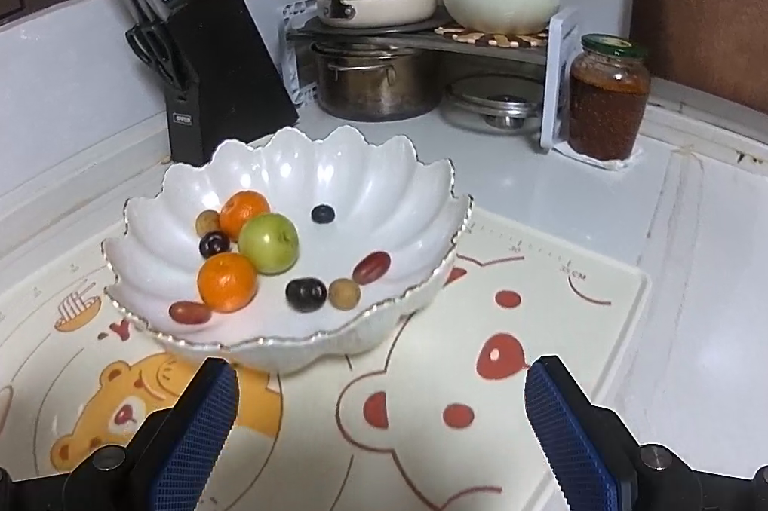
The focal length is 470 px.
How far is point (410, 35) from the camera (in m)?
0.564
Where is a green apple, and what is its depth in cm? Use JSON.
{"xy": [268, 242], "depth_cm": 35.1}
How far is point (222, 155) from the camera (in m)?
0.441
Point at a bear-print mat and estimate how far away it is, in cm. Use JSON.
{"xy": [450, 458], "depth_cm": 24.5}
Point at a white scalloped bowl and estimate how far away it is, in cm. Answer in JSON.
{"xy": [374, 185], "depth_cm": 43.8}
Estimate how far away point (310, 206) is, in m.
0.449
